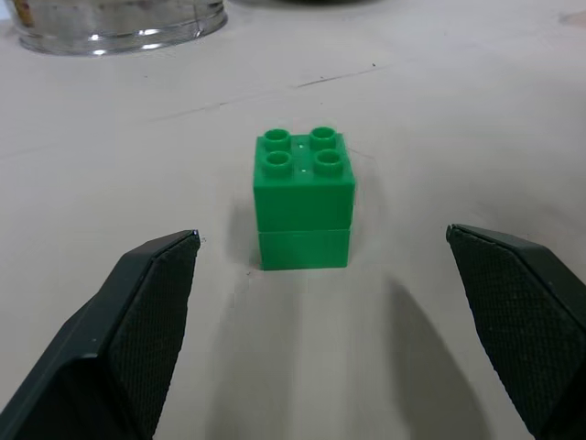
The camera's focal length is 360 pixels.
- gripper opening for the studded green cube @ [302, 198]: 30 mm
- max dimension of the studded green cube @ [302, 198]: 47 mm
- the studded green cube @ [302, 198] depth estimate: 110 mm
